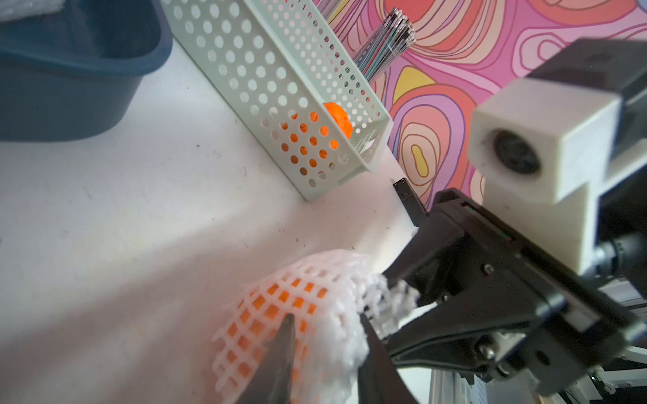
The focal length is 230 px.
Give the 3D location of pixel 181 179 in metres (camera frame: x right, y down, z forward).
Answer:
(-0.100, -0.013, 0.157)

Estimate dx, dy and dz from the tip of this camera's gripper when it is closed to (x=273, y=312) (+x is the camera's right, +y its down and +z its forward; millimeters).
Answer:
(-25, 1, 14)

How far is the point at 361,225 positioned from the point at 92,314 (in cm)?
26.7

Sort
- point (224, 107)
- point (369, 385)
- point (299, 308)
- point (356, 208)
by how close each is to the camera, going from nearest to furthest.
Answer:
point (369, 385)
point (299, 308)
point (224, 107)
point (356, 208)

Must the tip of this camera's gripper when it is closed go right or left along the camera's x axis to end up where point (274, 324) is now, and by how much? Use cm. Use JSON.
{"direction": "left", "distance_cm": 2.4}

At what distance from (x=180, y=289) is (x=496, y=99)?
178 millimetres

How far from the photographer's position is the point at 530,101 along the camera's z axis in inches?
3.28

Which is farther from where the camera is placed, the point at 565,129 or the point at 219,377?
the point at 219,377

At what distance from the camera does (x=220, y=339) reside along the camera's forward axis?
13.1 cm

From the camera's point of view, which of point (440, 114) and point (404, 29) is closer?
point (404, 29)

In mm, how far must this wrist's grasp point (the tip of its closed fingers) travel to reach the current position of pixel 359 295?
22

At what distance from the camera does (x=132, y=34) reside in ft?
0.450

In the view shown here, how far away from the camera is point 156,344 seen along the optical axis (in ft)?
0.363

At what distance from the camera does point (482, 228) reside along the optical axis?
0.135 metres

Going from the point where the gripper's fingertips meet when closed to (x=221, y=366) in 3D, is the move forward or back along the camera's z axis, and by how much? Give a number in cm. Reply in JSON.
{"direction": "forward", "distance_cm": 2.5}

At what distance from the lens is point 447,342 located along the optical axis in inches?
5.05

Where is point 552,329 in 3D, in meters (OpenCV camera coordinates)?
(0.113, 0.061, 0.112)

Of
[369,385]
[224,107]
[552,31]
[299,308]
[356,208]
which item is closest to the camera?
[369,385]

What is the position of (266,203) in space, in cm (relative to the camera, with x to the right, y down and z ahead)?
(-5.3, 0.4, 20.6)

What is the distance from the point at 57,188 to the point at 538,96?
212 millimetres

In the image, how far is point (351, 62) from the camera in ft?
1.279

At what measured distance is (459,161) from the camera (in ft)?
2.003

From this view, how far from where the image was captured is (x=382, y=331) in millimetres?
117

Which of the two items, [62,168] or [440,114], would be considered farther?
[440,114]

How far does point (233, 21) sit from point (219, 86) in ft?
0.183

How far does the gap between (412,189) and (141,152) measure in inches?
18.34

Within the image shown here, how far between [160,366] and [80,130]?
0.383ft
